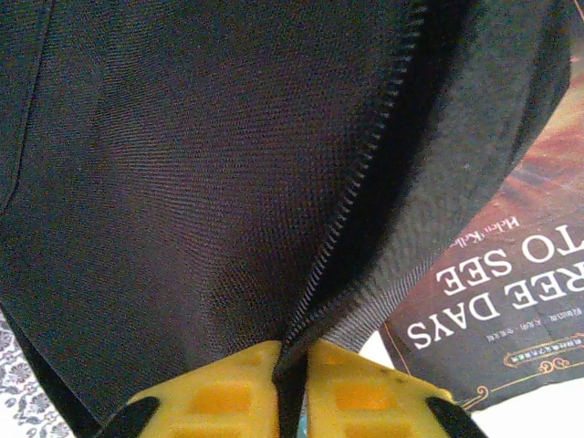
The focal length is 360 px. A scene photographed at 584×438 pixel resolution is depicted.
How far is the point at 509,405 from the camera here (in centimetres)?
21.5

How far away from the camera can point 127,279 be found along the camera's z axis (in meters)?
0.17

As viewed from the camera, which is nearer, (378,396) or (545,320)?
(378,396)

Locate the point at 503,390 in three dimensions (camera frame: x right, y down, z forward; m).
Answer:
(0.118, 0.093, 0.198)

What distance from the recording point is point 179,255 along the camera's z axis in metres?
0.14

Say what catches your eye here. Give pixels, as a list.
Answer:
- zip teeth [343,211]

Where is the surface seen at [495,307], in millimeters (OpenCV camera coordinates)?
(105, 43, 183)

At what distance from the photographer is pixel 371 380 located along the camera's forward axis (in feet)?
0.23

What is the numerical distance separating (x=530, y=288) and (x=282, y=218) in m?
0.14

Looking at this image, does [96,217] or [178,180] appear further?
[96,217]

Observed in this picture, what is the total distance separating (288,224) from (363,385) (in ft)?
0.17

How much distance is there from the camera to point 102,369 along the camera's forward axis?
0.18 meters

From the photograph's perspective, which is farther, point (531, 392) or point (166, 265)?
point (531, 392)

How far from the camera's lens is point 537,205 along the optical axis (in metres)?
0.16

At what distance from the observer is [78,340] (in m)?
0.18

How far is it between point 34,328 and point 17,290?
2.5cm

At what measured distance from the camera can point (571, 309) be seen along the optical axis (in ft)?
0.55

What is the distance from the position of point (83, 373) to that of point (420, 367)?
18.9cm
